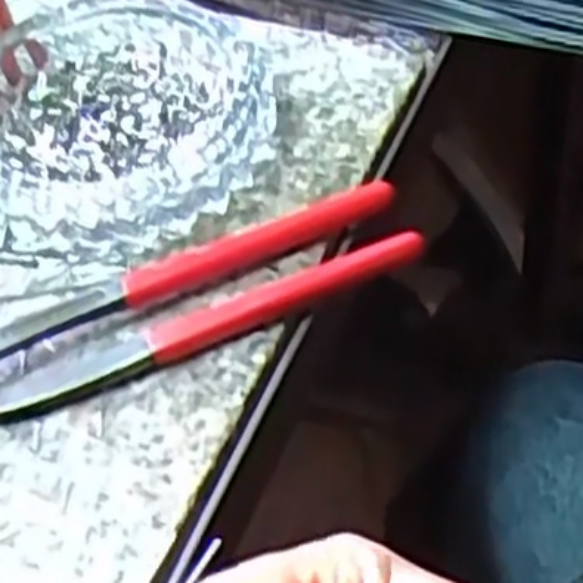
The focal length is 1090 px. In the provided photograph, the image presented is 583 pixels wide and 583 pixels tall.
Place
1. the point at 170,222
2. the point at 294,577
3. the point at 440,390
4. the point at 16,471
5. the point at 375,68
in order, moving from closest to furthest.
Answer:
the point at 294,577, the point at 16,471, the point at 170,222, the point at 375,68, the point at 440,390

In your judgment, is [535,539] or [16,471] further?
[535,539]

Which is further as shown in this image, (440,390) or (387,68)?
(440,390)

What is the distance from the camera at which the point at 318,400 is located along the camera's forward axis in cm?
121.7

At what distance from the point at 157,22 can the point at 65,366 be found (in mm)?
168

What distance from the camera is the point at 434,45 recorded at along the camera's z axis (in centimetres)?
51.2

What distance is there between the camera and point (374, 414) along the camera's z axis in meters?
1.23

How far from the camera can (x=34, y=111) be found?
466 millimetres

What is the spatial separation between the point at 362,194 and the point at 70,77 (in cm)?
14.6

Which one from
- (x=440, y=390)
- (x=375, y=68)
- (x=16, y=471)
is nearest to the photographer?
(x=16, y=471)

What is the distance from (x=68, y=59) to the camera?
48.1 cm

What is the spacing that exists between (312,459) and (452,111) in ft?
1.39

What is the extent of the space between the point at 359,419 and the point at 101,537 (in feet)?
2.92

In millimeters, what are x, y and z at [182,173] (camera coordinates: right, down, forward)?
(-42, -45, 425)

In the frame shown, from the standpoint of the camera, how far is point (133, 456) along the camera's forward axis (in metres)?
0.37

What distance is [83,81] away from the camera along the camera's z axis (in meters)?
0.47

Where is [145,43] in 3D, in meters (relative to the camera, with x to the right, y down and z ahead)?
(-0.063, -0.108, 0.481)

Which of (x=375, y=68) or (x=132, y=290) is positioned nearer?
(x=132, y=290)

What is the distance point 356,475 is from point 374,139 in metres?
0.85

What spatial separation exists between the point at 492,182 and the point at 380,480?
0.37 m

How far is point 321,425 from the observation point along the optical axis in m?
1.23

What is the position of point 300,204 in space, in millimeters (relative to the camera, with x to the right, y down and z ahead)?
(4, -35, 433)

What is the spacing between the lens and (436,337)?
1178mm
